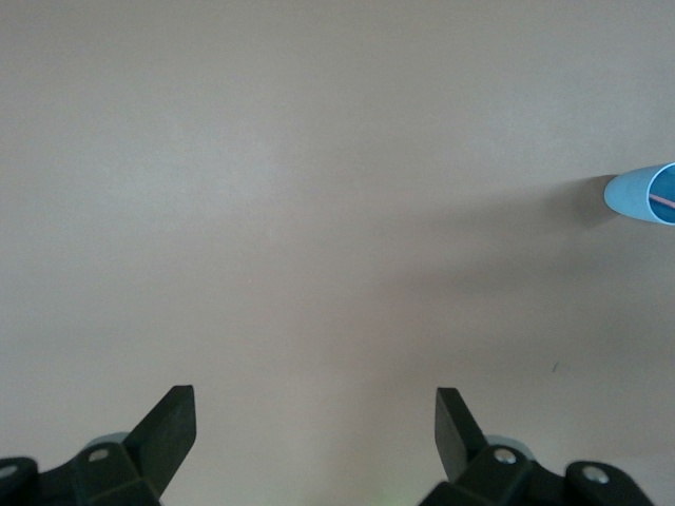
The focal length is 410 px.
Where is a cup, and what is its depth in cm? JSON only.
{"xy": [642, 194], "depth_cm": 48.9}
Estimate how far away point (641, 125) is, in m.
0.578
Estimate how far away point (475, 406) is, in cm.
64.9
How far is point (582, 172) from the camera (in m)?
0.589
